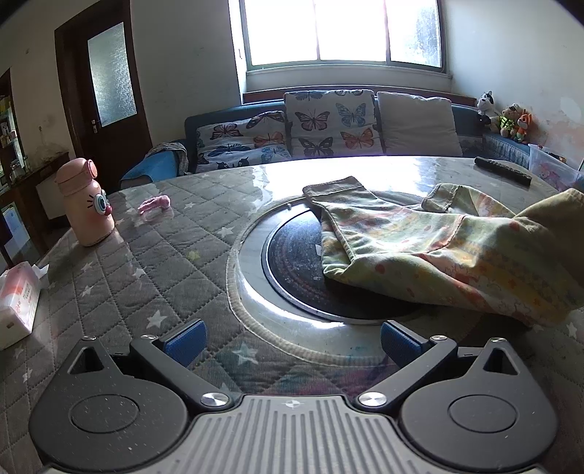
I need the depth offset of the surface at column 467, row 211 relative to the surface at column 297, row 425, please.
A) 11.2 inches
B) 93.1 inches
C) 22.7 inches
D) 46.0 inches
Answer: A
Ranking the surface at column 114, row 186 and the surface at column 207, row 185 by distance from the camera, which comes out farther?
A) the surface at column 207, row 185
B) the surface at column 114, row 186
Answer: B
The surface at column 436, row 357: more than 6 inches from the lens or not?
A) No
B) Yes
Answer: A
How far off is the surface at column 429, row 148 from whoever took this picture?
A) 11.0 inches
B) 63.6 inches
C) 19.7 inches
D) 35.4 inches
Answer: B
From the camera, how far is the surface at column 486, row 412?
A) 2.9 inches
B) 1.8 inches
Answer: B
